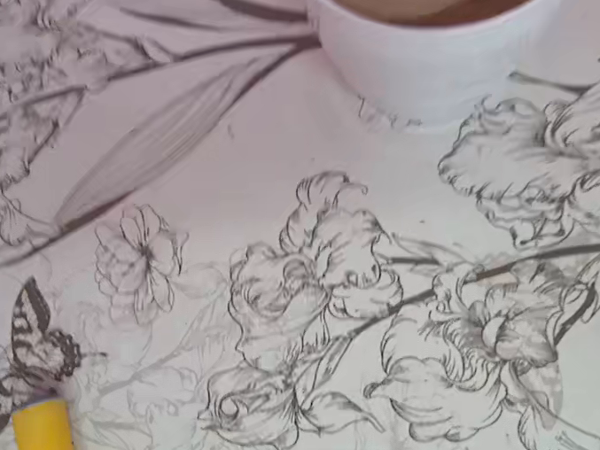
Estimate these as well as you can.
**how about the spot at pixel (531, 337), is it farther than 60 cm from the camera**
Nope

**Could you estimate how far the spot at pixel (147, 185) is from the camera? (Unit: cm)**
Roughly 34.9 cm.

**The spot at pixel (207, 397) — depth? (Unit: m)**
Roughly 0.311 m from the viewpoint.

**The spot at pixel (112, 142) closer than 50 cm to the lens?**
Yep

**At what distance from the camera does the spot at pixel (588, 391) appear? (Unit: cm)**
I'd estimate 27.8 cm.

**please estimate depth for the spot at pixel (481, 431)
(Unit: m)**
0.283 m, roughly.

